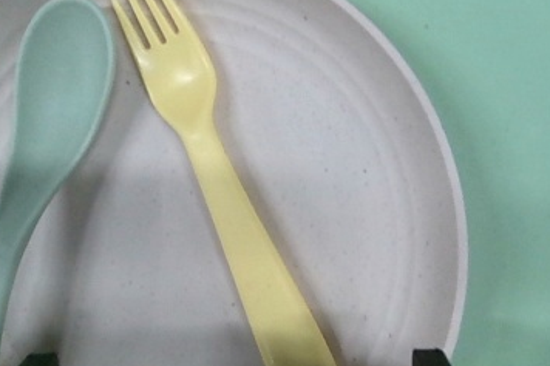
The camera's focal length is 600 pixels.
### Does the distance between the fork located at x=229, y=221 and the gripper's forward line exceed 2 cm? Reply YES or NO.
YES

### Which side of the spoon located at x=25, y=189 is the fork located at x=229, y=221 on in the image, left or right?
right

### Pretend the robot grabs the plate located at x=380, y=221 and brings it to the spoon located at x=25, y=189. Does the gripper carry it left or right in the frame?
left

